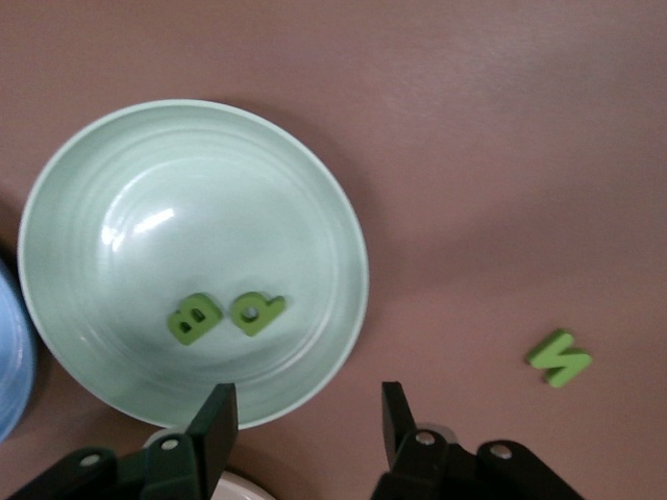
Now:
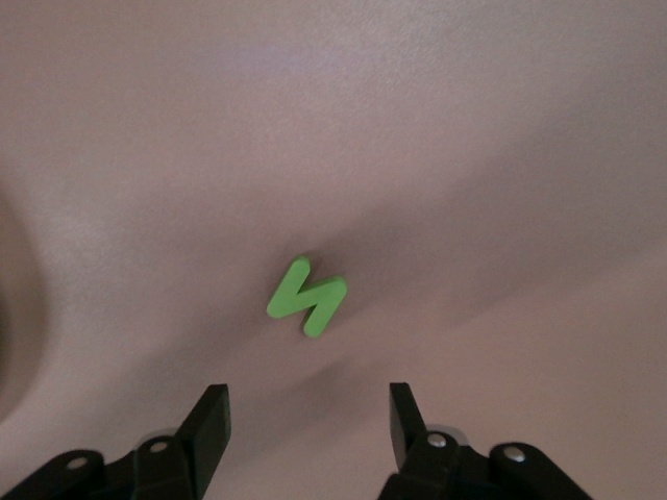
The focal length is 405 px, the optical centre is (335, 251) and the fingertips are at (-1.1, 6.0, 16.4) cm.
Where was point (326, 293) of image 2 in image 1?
[576, 360]
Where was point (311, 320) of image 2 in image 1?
[556, 375]
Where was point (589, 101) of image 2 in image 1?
out of view
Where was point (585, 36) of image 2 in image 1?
out of view
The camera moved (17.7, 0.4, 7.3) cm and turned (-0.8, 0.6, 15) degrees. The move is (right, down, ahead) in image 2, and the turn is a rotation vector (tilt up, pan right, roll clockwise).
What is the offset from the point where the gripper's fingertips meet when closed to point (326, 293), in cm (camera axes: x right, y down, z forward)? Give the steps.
Match in image 1: (576, 360)
Lens distortion: small
With the camera's turn undone = (576, 360) rotated by (0.8, -0.6, -15) degrees = (589, 289)
Disparity in x = 589 - 326 = 263 px
Pixels from centre = 589 - 335 = 254 px
Depth = (focal length * move right - pixels from centre * move ahead) / disparity = (405 * 17.7 - 254 * 7.3) / 263 = (7168.5 - 1854.2) / 263 = 5314.3 / 263 = 20.2 cm
Right of the camera = (x - centre x) * depth / focal length = (326 - 335) * 20.2 / 405 = -0.4 cm
Down from the camera = (y - centre y) * depth / focal length = (293 - 251) * 20.2 / 405 = 2.1 cm
Offset = (right, down, depth) - fingertips = (-0.4, 2.1, 20.2) - (-1.1, 6.0, 16.4) = (0.7, -3.9, 3.8) cm
Between the fingers? no
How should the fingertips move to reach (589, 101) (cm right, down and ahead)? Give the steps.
Match in image 1: out of view, so can't triangulate
Depth by eye ≈ 19.0 cm
Right of the camera ≈ 12.1 cm
Down from the camera ≈ -7.1 cm
Offset = (right, down, depth) - fingertips = (12.1, -7.1, 19.0) - (-1.1, 6.0, 16.4) = (13.2, -13.1, 2.6) cm
Between the fingers? no
